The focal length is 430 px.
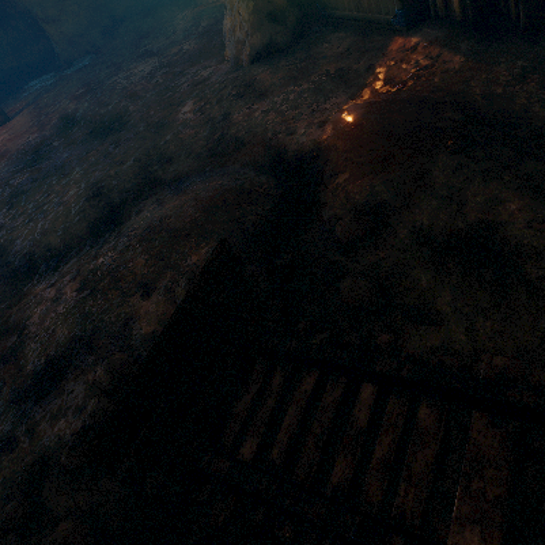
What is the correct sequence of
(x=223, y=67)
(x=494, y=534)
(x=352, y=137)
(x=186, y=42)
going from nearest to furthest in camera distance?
(x=494, y=534) < (x=352, y=137) < (x=223, y=67) < (x=186, y=42)

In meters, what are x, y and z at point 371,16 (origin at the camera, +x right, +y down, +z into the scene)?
(1.30, -3.36, 5.33)

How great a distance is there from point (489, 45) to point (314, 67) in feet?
7.00

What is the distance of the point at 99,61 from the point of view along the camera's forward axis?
12.0 metres

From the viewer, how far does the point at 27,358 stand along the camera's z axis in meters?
3.77

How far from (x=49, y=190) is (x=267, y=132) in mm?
3659

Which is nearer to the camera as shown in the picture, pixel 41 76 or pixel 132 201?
pixel 132 201

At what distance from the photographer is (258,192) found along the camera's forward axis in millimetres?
3981

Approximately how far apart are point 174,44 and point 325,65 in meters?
5.95

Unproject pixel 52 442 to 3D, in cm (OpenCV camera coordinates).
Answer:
(-142, 108, 302)

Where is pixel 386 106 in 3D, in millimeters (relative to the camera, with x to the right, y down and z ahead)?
(1085, -1583, 3934)

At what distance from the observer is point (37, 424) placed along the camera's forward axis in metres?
3.20

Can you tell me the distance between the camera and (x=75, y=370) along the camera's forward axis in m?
3.36

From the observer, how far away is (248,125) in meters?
5.16

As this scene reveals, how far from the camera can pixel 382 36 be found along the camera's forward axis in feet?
17.0

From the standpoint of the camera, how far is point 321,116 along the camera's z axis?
14.5 ft

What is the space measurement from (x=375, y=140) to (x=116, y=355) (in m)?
2.60

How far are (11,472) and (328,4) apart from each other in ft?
21.5

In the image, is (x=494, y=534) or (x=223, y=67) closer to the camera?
(x=494, y=534)

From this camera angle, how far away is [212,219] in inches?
152

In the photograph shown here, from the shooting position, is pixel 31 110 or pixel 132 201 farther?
pixel 31 110

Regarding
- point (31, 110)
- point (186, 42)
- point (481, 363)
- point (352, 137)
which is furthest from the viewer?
point (31, 110)

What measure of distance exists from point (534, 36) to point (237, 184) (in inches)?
123
